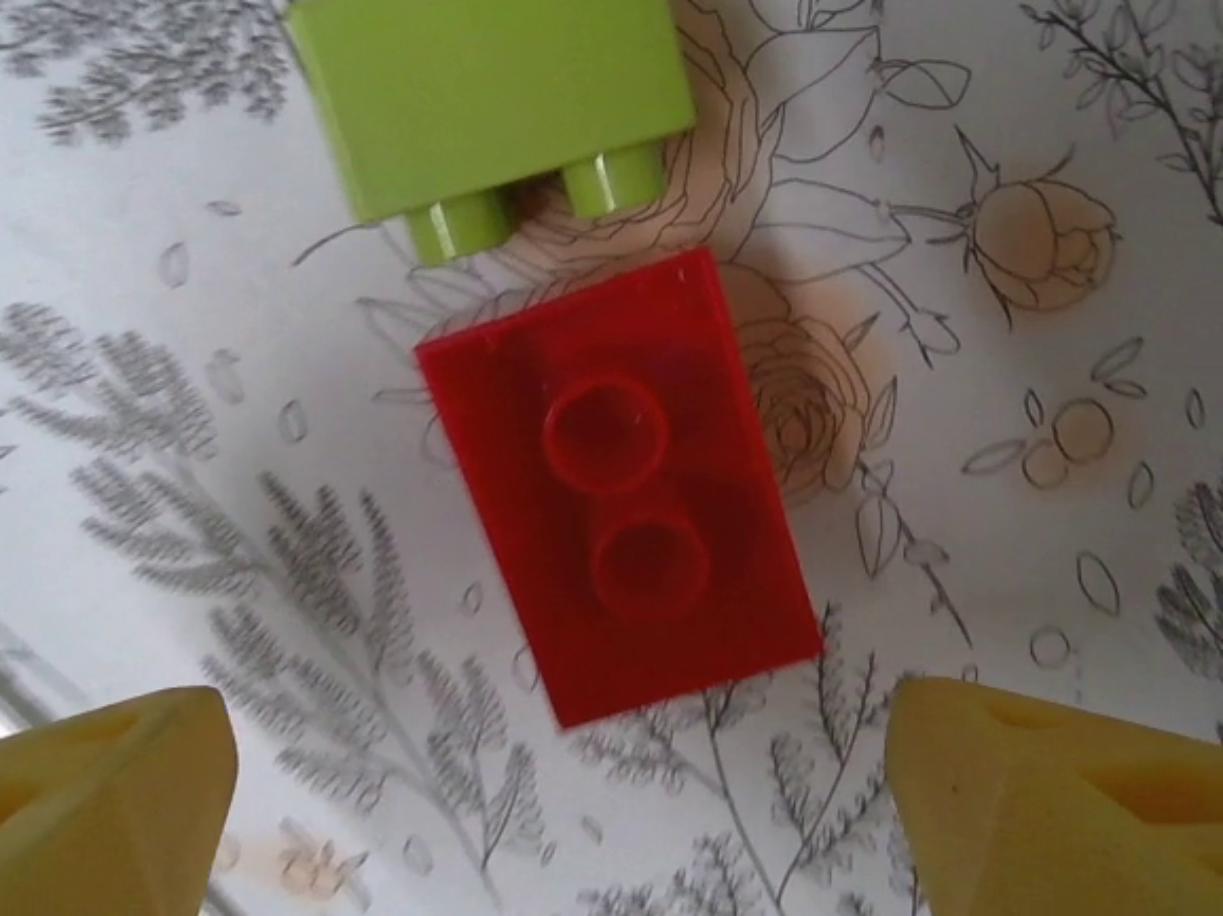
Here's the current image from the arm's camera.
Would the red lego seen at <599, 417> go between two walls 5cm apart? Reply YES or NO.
YES
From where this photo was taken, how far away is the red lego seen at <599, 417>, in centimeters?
9.1
